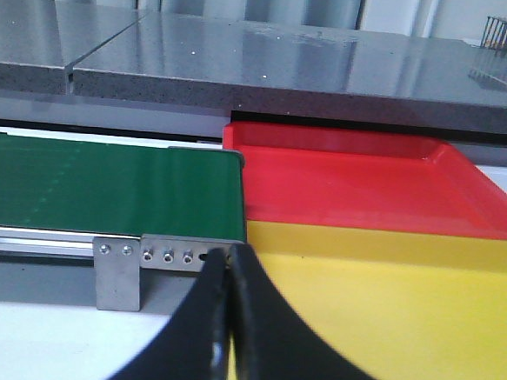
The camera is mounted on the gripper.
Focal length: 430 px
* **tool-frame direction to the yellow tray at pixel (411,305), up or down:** down
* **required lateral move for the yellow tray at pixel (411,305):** right
